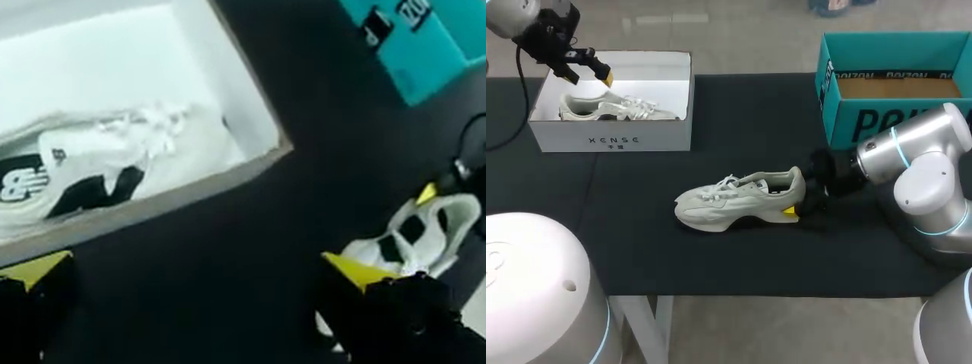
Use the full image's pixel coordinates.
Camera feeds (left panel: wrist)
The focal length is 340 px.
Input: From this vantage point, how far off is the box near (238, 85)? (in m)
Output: Looks like 0.365 m.
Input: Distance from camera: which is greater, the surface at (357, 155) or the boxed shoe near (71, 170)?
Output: The surface at (357, 155) is farther.
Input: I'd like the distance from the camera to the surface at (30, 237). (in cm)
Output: Around 22.2 cm.
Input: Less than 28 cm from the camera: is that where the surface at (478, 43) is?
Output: no
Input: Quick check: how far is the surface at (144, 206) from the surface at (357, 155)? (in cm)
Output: Roughly 33.7 cm.
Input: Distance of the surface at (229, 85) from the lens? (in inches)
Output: Maybe 15.1 in.
